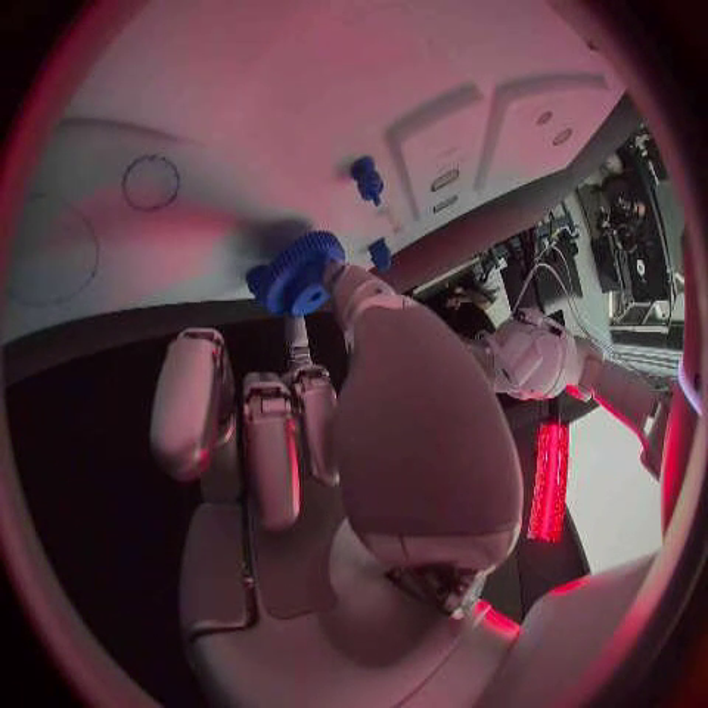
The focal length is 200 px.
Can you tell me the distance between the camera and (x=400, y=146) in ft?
0.26

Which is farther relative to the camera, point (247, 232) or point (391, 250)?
point (391, 250)

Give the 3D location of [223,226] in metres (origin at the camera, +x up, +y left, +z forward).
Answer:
(0.054, 0.066, 0.085)

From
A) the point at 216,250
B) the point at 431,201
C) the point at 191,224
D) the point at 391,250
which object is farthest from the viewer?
the point at 391,250

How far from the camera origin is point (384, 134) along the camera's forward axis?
0.07m

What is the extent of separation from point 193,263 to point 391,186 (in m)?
0.14

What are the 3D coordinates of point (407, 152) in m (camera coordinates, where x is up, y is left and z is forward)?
(0.087, -0.032, 0.083)

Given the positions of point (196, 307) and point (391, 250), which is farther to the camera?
point (391, 250)

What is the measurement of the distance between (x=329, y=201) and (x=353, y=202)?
0.063 ft

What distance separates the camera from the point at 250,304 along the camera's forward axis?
20.5 cm

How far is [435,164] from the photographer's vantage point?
9.6 cm

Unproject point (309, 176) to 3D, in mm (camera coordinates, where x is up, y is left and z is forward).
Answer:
(72, 20, 85)

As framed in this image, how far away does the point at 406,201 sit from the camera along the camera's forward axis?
0.451ft

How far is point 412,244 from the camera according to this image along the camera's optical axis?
9.73 inches

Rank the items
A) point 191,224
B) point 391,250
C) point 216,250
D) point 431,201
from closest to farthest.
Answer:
point 191,224
point 216,250
point 431,201
point 391,250

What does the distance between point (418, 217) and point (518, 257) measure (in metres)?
0.74

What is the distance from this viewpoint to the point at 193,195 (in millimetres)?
59

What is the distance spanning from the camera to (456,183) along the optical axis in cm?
12.2

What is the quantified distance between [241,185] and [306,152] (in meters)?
0.03

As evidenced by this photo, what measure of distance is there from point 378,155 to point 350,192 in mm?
27

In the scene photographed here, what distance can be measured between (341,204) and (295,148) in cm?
5.5

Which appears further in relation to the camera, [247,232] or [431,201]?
[431,201]

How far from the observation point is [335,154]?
0.08 meters
